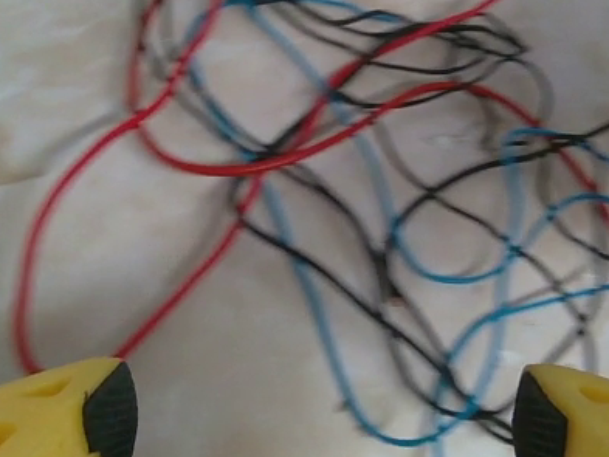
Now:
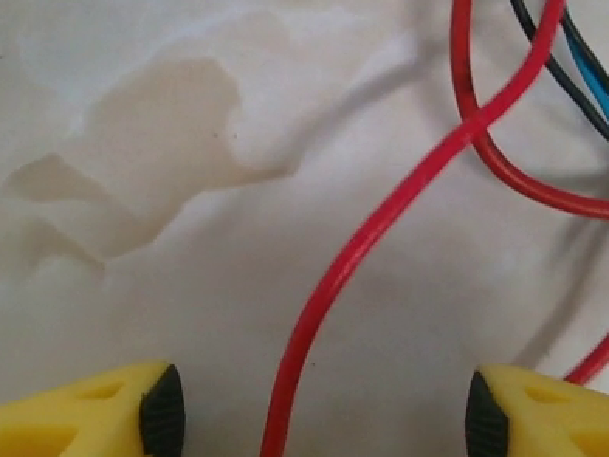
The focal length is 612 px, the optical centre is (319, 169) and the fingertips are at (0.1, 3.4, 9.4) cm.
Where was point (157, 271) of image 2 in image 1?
out of view
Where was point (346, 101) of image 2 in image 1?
[73, 135]
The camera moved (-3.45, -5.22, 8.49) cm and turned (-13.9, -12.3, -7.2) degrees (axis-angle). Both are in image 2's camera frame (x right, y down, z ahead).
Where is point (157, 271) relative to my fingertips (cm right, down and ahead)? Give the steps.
In image 1: out of view, so can't triangulate
Depth by eye ≈ 9.8 cm
Right of the camera = (x − centre x) × depth ÷ focal length = (157 − 319) × 9.8 ÷ 612 = -2.6 cm
Down from the camera = (y − centre y) × depth ÷ focal length = (271 − 169) × 9.8 ÷ 612 = 1.6 cm
Offset = (right, down, depth) − fingertips = (-2.6, 1.6, 9.8) − (0.1, 3.4, 9.4) = (-2.7, -1.8, 0.4) cm
Is that point where the fingertips would close? maybe
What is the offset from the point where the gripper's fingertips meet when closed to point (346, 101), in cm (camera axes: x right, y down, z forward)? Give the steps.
In image 1: (73, 135)
Lens distortion: small
With the camera's turn undone = (73, 135) rotated by (13.9, 12.3, 7.2) degrees = (223, -35)
Parallax in y = -35 − 101 = -136 px
Pixels from centre = -35 − 169 = -204 px
Depth = (focal length × move down − pixels from centre × move ahead) ÷ parallax = (612 × (-5.22) − (-204) × 8.49) ÷ (-136) = (-3194.64 − (-1731.96)) ÷ (-136) = -1462.68 ÷ (-136) = 10.8 cm
Right of the camera = (x − centre x) × depth ÷ focal length = (346 − 319) × 10.8 ÷ 612 = 0.5 cm
Down from the camera = (y − centre y) × depth ÷ focal length = (101 − 169) × 10.8 ÷ 612 = -1.2 cm
Offset = (right, down, depth) − fingertips = (0.5, -1.2, 10.8) − (0.1, 3.4, 9.4) = (0.4, -4.6, 1.4) cm
Is that point where the fingertips would close? no
